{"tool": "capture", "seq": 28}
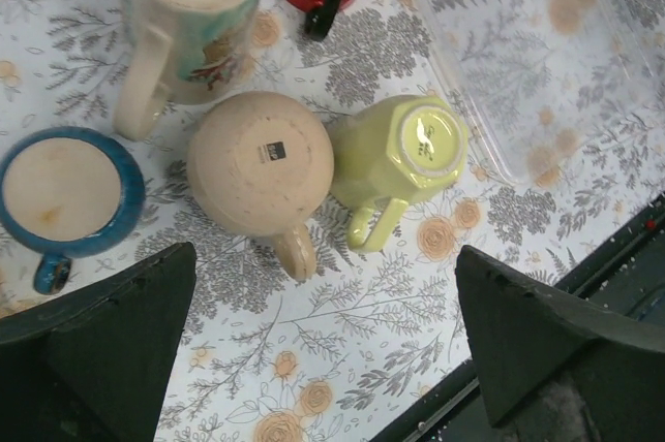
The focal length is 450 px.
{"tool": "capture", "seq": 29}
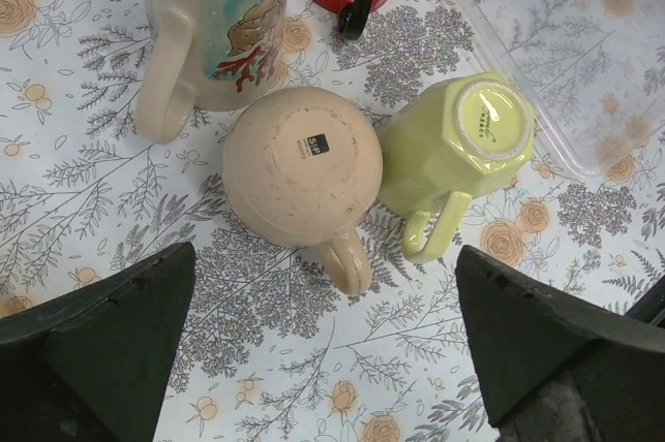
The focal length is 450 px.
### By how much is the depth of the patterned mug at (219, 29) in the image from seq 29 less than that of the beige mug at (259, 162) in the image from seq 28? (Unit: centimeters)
4.1 centimetres.

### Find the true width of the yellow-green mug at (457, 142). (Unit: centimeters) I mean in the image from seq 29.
7.5 centimetres.

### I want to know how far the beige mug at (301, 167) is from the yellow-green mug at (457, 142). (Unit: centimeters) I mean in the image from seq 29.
8.7 centimetres.

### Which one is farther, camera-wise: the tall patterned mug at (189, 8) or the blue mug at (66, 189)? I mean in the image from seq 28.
The blue mug.

